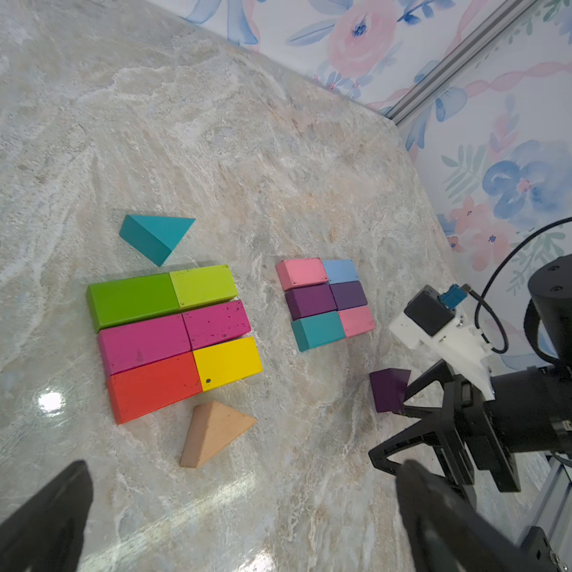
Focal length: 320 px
Compute the distance between the fingertips and the red block at (x=159, y=384).
(a) 0.07 m
(b) 0.28 m
(c) 0.14 m
(d) 0.04 m
Answer:
c
From the wrist camera view, how far is the tan triangle from the fingertips?
(a) 0.13 m
(b) 0.26 m
Answer:
a
In the image from the wrist camera, what shift lines the gripper up on the light blue block at (x=153, y=235)?
(a) right 0.07 m, up 0.01 m
(b) left 0.07 m, up 0.01 m
Answer:
b
